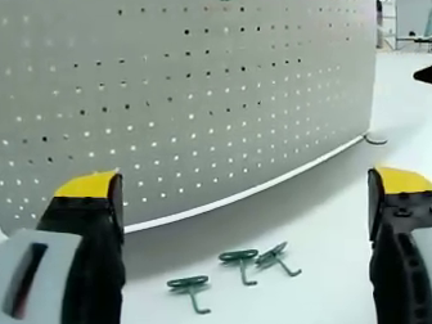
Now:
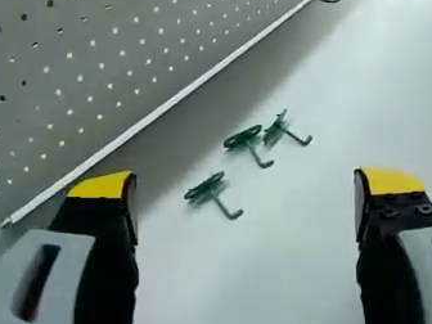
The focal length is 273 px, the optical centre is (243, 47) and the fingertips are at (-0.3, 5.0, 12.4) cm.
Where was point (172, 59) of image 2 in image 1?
[202, 178]
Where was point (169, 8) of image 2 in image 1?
[205, 136]
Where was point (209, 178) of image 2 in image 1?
[193, 277]
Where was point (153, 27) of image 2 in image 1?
[188, 149]
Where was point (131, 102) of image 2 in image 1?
[156, 201]
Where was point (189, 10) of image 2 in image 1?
[224, 142]
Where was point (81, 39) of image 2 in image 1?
[125, 142]
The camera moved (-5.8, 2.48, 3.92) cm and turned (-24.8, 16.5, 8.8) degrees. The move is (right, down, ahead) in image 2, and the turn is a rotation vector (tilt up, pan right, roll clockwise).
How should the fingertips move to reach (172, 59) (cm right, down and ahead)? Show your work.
Match in image 1: (202, 178)
Lens distortion: significant, but it mostly cancels in the depth
Without the rotation = (202, 178) rotated by (24.8, -16.5, -8.8) degrees = (136, 66)
Parallax in x = 136 - 172 = -36 px
Pixels from centre = 136 - 243 = -107 px
Depth = (focal length * move right - pixels from centre * move ahead) / parallax = (273 * (-5.8) - (-107) * 3.92) / (-36) = (-1583.4 - (-419.44)) / (-36) = -1163.96 / (-36) = 32.3 cm
Right of the camera ≈ -8.5 cm
Down from the camera ≈ 1.5 cm
From the fingertips = (right, down, depth) - fingertips = (-8.5, 1.5, 32.3) - (-0.3, 5.0, 12.4) = (-8.2, -3.5, 19.9) cm
Between the fingers? no
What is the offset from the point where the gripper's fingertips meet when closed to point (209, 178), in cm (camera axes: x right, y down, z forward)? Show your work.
Match in image 1: (193, 277)
Lens distortion: too large to triangulate
Estimated depth ≈ 22.0 cm
Right of the camera ≈ -3.0 cm
Down from the camera ≈ 11.6 cm
From the fingertips = (right, down, depth) - fingertips = (-3.0, 11.6, 22.0) - (-0.3, 5.0, 12.4) = (-2.7, 6.6, 9.6) cm
Between the fingers? no
